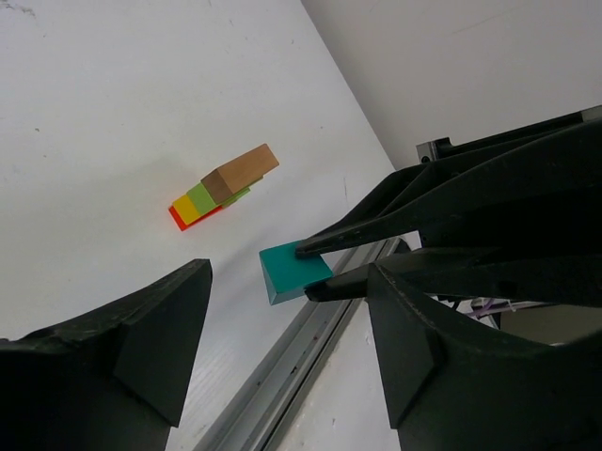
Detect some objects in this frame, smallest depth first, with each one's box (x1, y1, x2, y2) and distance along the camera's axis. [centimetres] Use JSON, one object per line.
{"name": "brown wooden block", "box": [201, 144, 279, 204], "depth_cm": 31.0}
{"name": "green block", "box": [187, 182, 218, 216], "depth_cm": 31.9}
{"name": "yellow block", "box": [173, 194, 200, 226], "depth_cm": 33.6}

